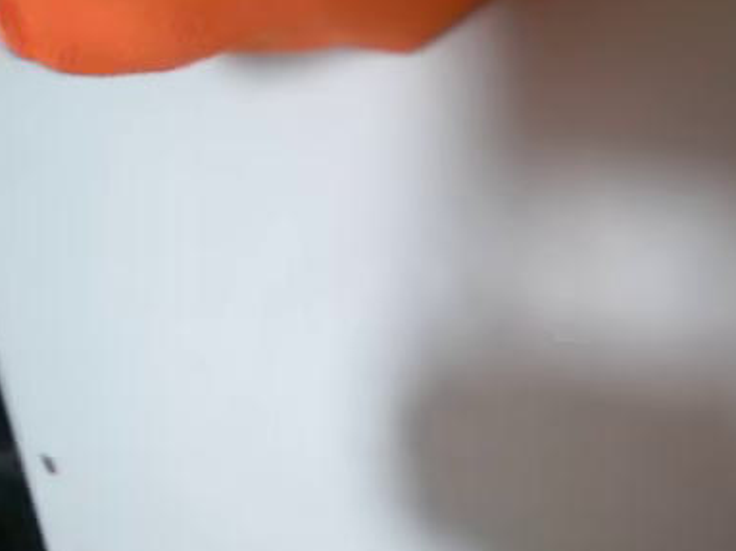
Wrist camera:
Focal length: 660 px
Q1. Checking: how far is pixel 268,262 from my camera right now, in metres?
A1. 0.103 m

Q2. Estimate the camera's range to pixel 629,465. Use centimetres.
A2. 8.0 cm

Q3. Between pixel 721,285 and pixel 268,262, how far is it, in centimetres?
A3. 6.2 cm

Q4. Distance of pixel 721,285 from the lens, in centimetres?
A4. 6.7 cm

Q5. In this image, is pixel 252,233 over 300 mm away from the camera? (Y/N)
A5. N

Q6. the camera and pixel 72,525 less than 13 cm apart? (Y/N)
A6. N

